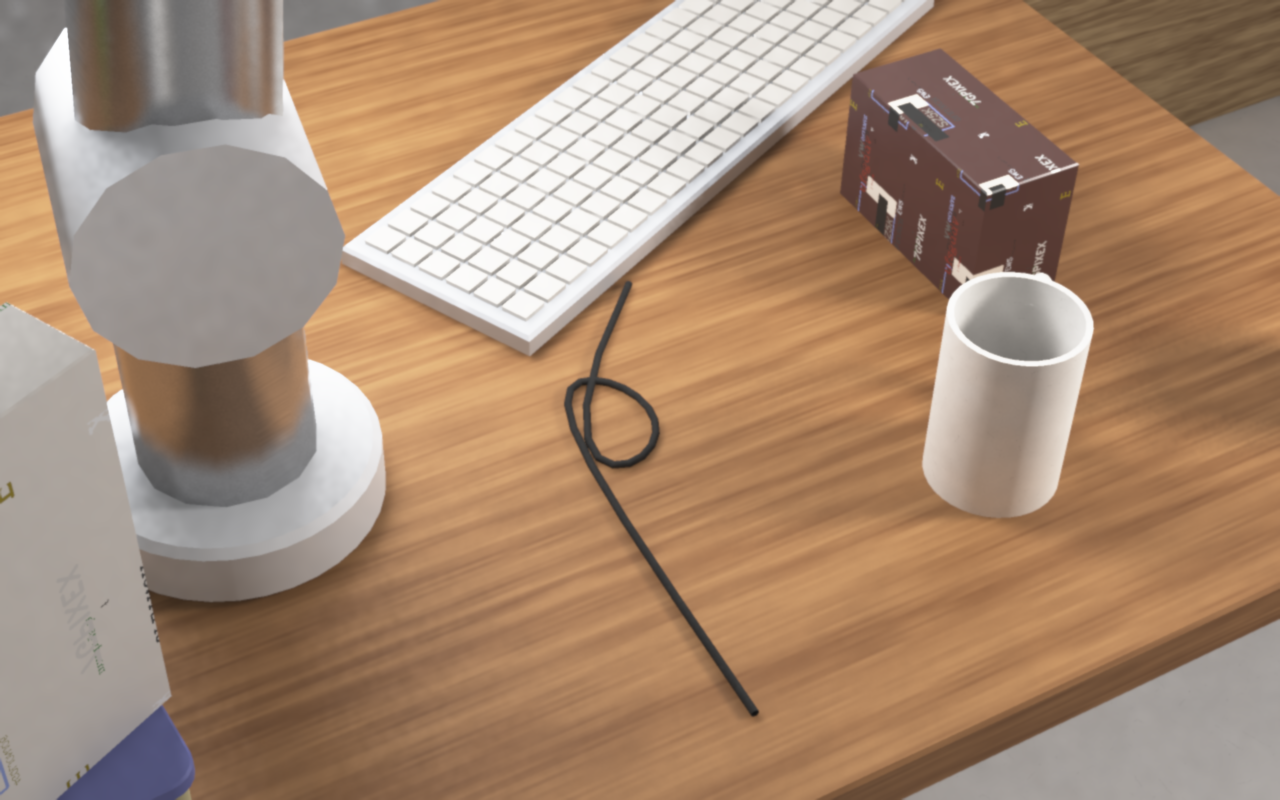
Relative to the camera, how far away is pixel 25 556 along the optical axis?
633mm

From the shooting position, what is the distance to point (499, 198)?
1.112m

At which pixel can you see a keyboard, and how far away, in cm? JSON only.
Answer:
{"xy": [618, 159], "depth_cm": 113.8}

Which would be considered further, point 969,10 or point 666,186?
point 969,10

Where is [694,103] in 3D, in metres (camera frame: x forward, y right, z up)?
(1.182, 0.033, 0.177)

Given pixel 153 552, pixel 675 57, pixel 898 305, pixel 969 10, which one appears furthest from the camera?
pixel 969 10

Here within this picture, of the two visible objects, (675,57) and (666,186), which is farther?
(675,57)

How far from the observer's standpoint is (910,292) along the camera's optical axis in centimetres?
108.1

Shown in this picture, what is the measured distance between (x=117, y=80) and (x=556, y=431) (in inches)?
12.55

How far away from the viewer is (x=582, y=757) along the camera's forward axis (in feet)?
2.769

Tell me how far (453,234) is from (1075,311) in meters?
0.349

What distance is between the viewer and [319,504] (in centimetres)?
90.3

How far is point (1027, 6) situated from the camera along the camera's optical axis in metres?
1.304

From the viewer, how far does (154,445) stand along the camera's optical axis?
886 mm

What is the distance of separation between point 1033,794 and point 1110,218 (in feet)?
2.980

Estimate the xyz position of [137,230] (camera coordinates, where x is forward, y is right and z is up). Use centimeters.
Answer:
(76.6, -19.5, 6.6)

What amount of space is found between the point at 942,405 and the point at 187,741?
37.7 cm

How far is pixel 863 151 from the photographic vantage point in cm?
110.7
